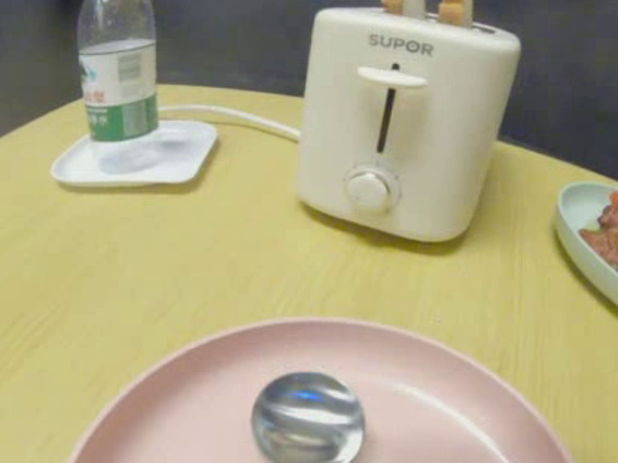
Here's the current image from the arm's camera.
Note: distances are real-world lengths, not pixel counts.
### Length of the straight line joining the spot at (362, 377) and the spot at (203, 228)?
0.179 m

### Not the pixel distance, the real one: how far is the spoon at (310, 433) from the spot at (45, 125)?
0.554 m

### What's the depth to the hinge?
I don't see a hinge.

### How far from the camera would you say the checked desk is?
I can't spot any checked desk.

